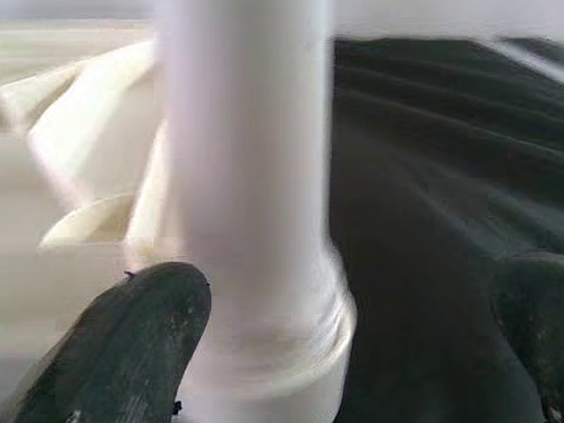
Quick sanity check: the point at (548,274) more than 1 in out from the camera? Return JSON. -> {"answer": true}
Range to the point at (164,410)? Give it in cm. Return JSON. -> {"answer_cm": 7.7}
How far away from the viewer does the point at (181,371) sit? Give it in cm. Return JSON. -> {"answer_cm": 8.8}
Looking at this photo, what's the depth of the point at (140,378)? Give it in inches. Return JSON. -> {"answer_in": 2.7}
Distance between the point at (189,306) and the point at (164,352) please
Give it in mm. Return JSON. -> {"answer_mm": 14}
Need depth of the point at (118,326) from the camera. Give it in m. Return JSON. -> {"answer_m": 0.070}
